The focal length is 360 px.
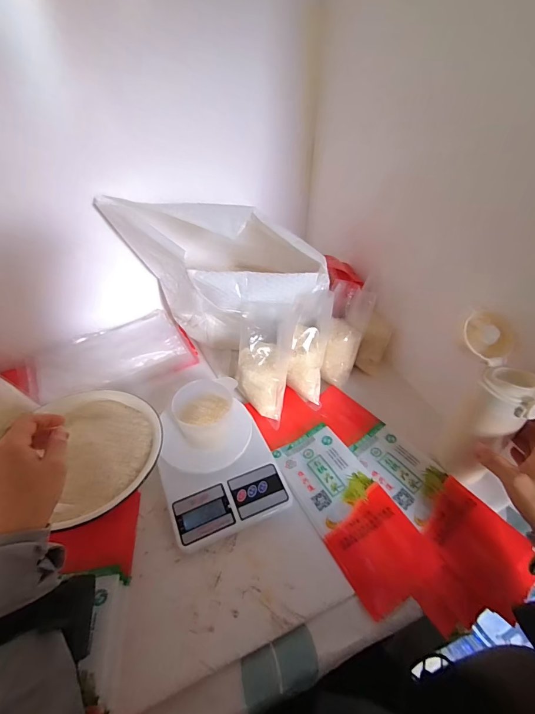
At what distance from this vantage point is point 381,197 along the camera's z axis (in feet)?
2.13

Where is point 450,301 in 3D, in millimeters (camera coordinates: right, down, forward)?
(285, -87, 556)

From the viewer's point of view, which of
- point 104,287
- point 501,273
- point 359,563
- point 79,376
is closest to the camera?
point 359,563

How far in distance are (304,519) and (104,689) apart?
258 millimetres

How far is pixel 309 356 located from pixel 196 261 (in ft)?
1.18

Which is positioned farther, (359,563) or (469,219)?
(469,219)

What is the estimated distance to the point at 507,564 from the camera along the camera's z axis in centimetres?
41.7

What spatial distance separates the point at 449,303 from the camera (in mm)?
558

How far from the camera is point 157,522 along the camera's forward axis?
46.1 cm

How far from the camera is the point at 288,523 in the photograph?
1.486 ft

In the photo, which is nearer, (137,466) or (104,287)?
(137,466)

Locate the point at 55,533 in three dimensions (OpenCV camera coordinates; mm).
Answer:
(-229, 191, 386)

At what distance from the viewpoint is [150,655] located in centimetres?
35.9

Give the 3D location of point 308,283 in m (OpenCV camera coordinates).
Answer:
(0.063, -0.111, 0.539)

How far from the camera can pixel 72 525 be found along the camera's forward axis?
39.2 centimetres

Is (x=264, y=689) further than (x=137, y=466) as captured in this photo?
No

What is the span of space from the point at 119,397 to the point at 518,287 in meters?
0.58

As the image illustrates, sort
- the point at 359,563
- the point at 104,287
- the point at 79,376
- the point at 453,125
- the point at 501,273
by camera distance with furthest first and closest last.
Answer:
the point at 104,287, the point at 79,376, the point at 453,125, the point at 501,273, the point at 359,563

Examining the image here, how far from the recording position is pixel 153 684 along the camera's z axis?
0.35 meters

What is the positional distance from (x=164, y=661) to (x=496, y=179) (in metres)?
0.69

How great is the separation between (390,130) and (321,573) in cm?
69.4

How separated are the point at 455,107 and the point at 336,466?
0.56 m

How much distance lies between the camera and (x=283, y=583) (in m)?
0.41
